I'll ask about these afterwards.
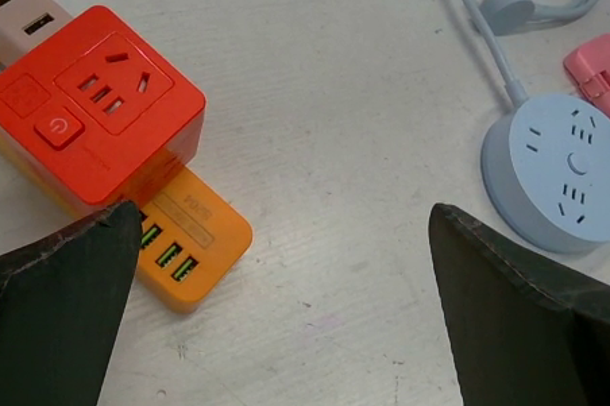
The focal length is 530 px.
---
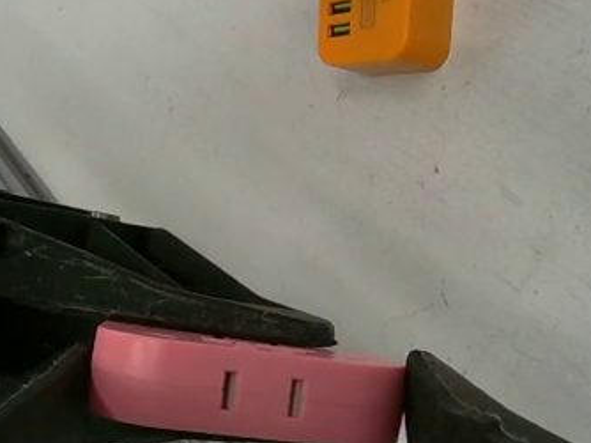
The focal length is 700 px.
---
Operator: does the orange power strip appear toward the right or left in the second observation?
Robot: right
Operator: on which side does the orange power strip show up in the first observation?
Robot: left
